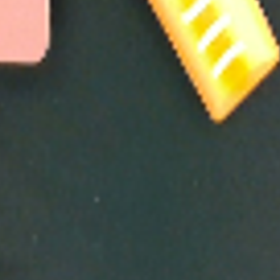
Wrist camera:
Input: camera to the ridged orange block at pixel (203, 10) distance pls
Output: About 27.1 centimeters.
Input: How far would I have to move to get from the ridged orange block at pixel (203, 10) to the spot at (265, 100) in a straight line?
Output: They're about 6.2 centimeters apart.
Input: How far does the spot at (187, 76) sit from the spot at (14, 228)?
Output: roughly 13.4 centimeters
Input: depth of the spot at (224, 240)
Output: Estimated at 33.0 centimeters.
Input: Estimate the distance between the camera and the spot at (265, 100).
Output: It's 30.2 centimeters away.
